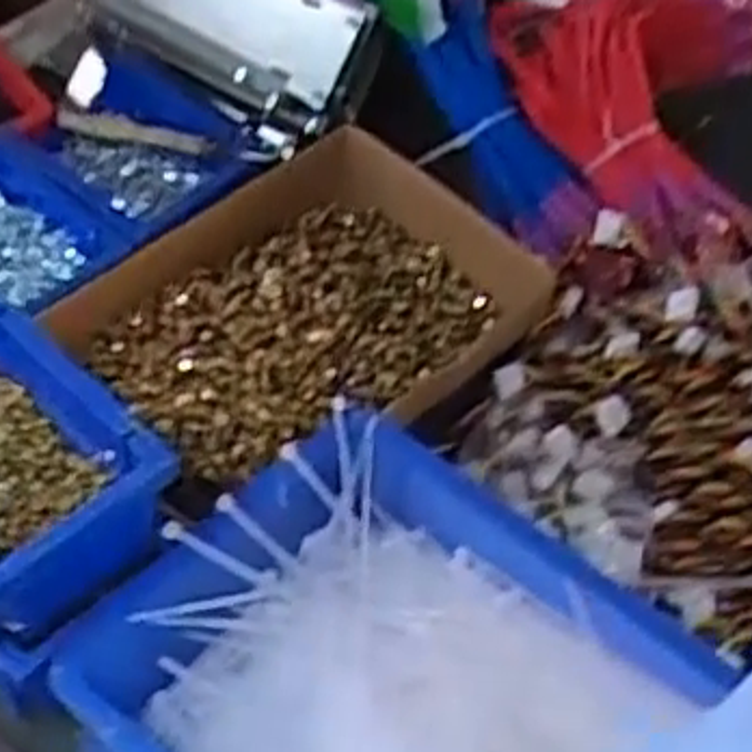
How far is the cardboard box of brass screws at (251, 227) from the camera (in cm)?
69.9
